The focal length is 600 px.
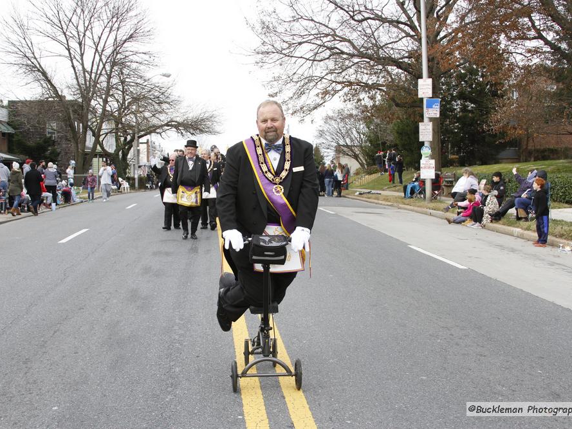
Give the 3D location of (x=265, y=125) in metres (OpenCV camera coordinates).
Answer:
(-0.14, -0.61, 4.10)

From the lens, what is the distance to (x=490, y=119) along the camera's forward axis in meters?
25.6

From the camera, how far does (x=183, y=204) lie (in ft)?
38.9

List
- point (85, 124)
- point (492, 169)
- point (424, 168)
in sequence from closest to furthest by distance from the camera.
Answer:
1. point (424, 168)
2. point (492, 169)
3. point (85, 124)

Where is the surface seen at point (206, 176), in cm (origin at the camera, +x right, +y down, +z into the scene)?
(-162, -78, 1220)

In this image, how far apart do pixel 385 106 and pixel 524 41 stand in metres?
8.49

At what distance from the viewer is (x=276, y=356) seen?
4617 mm

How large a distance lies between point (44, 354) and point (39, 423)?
4.68ft

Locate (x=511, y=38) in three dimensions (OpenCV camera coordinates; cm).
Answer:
(809, -631, 2159)

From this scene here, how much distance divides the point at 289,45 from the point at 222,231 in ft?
76.6

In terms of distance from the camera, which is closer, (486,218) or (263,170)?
(263,170)

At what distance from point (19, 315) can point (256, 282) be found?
11.1 feet

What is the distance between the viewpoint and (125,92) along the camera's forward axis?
150ft

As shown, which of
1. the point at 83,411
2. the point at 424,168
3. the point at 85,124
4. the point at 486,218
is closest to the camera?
the point at 83,411

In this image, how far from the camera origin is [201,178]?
11.9 meters

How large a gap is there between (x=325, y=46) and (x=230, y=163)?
2330cm

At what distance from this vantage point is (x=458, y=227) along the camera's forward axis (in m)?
16.1

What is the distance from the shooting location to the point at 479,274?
885 cm

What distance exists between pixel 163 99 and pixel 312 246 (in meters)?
37.6

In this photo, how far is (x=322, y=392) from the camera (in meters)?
4.11

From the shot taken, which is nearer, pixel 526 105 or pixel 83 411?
pixel 83 411

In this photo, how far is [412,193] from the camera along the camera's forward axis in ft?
86.0

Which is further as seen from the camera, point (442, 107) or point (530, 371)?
point (442, 107)
